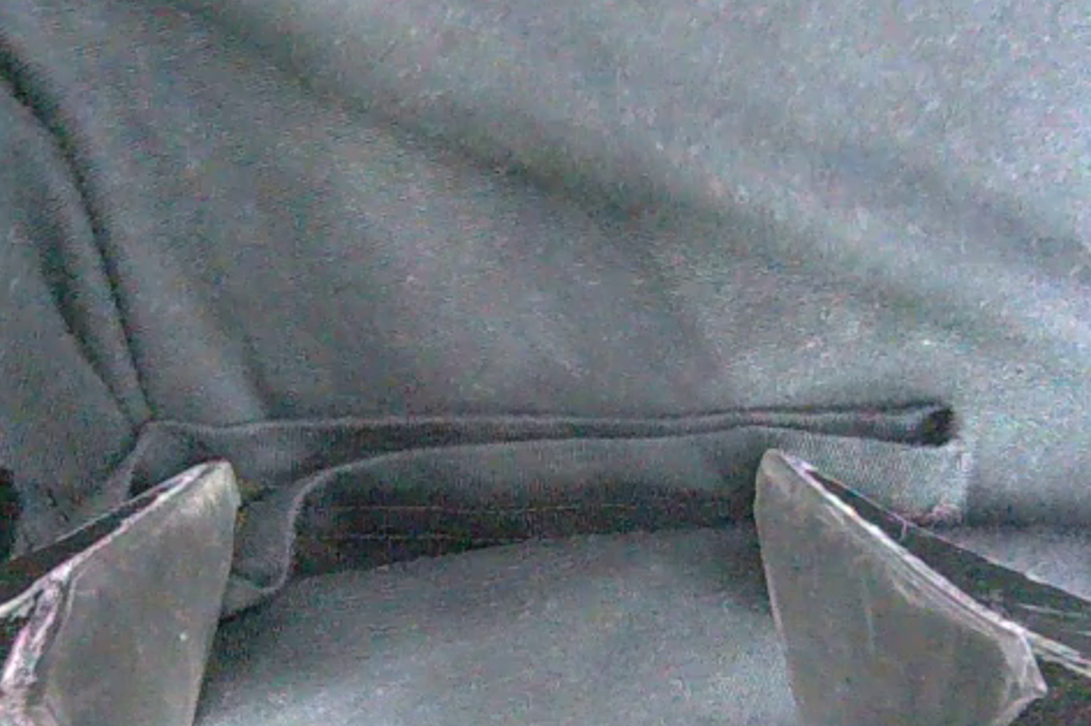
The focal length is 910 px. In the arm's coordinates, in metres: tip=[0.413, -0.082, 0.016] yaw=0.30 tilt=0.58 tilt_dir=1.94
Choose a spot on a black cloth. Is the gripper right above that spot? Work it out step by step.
Black cloth: at (292, 146)
Going straight down, the gripper lands at: (492, 484)
Offset right in the image ≈ -0.026 m
Offset up in the image ≈ 0.055 m
Image right, in the arm's axes = (cos(yaw), sin(yaw)) = (cos(0.30), sin(0.30)) = (0.955, 0.296)
Image up, in the arm's axes = (-sin(yaw), cos(yaw)) = (-0.296, 0.955)
Move = offset right * image right + offset up * image up = -0.026 * (0.955, 0.296) + 0.055 * (-0.296, 0.955) = (-0.041, 0.045) m
Goal = tip + move = (0.413, -0.082) + (-0.041, 0.045) = (0.372, -0.037) m
Distance to move = sqrt((-0.041)^2 + 0.045^2) = 0.061 m
Lined up (within 0.02 m)? 0.061 >= 0.02, so no
